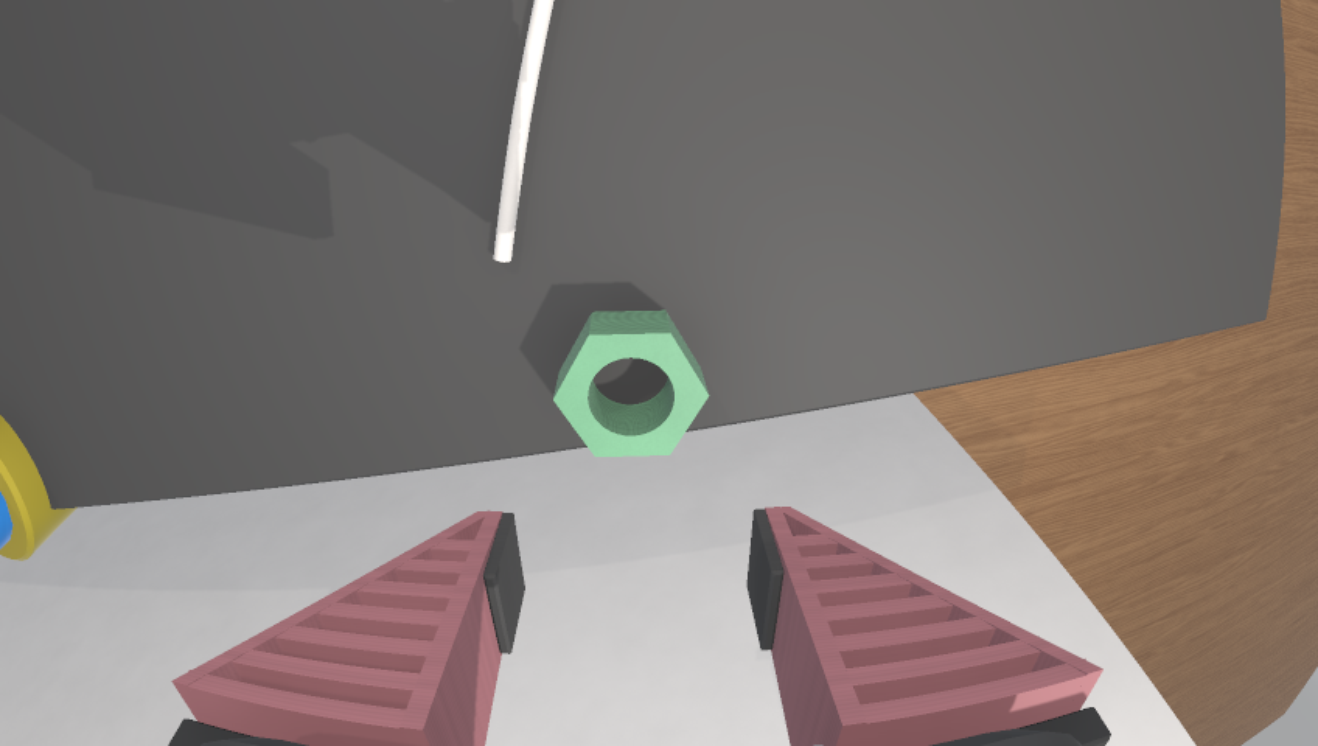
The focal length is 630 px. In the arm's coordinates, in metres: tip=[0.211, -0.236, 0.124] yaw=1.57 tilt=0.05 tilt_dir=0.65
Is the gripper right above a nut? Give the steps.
Nut: pixel (630, 420)
Where the gripper would land: (627, 344)
Error right in the image: about 0.000 m
Error up in the image: about -0.020 m
Image right, in the arm's axes = (cos(yaw), sin(yaw)) = (cos(1.57), sin(1.57)) = (0.001, 1.000)
Image up, in the arm's axes = (-sin(yaw), cos(yaw)) = (-1.000, 0.001)
Move = error right * image right + error up * image up = 0.000 * (0.001, 1.000) + (-0.020) * (-1.000, 0.001) = (0.020, 0.000) m
New position = tip + move = (0.211, -0.236) + (0.020, 0.000) = (0.231, -0.236) m
Distance to move = sqrt(0.020^2 + 0.000^2) = 0.02000 m
Lined up (within 0.02 m)? 0.02000 >= 0.02, so no
